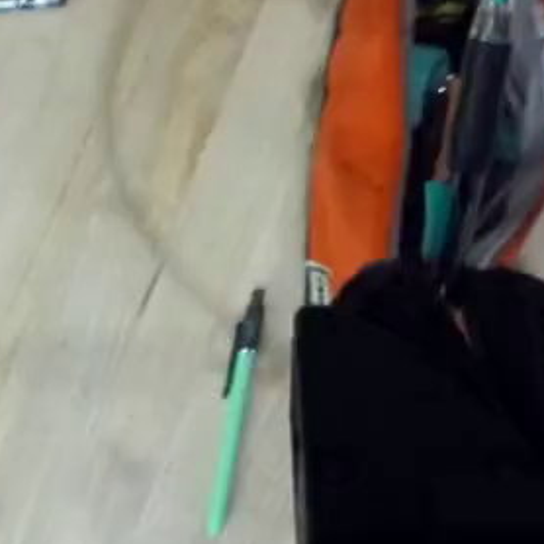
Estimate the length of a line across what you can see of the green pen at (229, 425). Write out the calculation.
Physical size: about 14.8 cm
Opposite edges: (209, 534), (255, 290)
Size in pixels = sqrt((255 - 209)^2 + (534 - 290)^2) = 248 px
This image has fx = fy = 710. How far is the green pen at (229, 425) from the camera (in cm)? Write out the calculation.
Depth = focal length * physical size / size in pixels = 710 * 14.8 / 248 = 42.4 cm
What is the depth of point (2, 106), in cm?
38.9
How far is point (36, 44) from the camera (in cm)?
38.2
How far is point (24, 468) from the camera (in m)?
0.420
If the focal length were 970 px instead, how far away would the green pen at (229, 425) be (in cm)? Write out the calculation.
Depth = focal length * physical size / size in pixels = 970 * 14.8 / 248 = 57.9 cm
